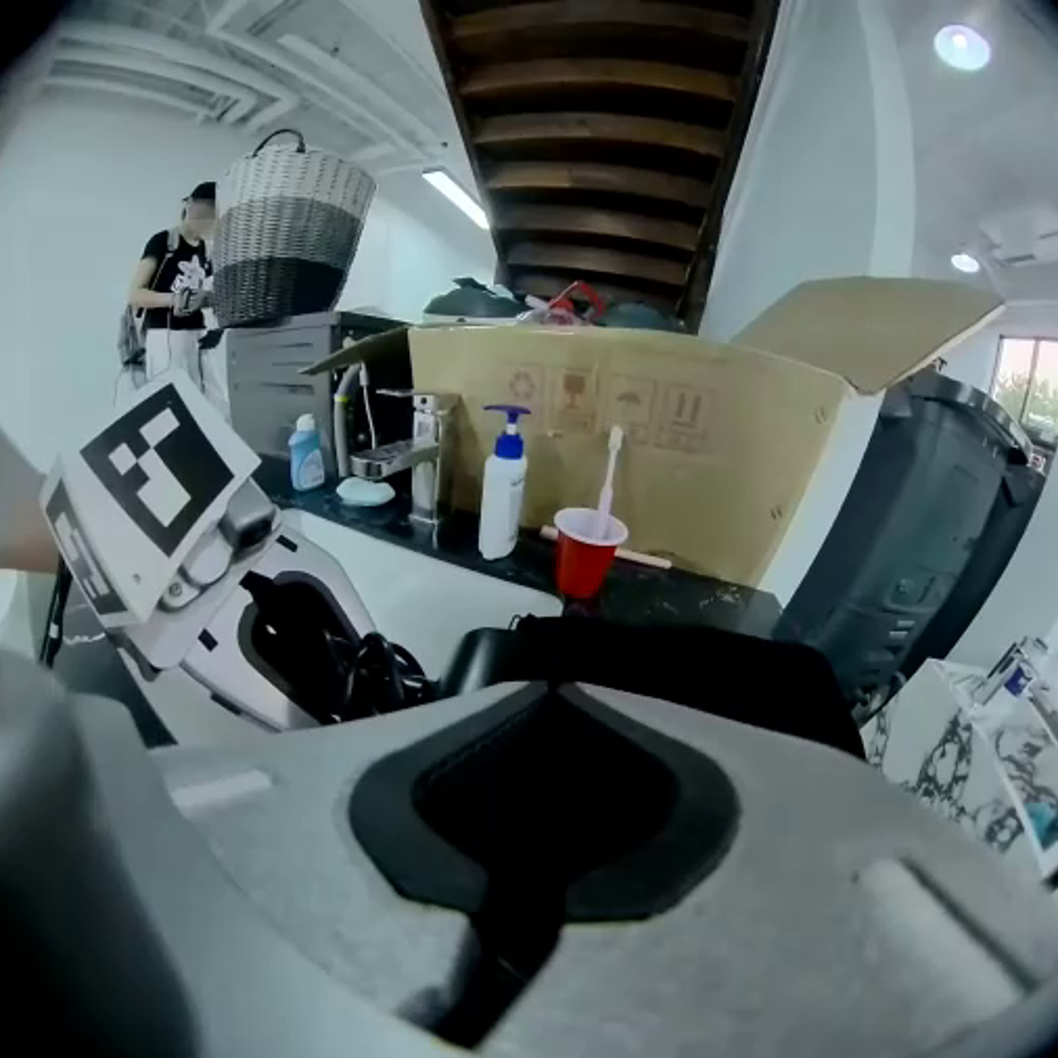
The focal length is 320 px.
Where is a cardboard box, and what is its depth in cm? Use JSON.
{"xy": [724, 425], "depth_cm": 30.2}
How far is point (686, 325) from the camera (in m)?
1.840
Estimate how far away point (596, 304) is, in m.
0.650
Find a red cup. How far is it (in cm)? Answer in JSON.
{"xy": [580, 559], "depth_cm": 30.6}
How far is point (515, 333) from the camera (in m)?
0.312
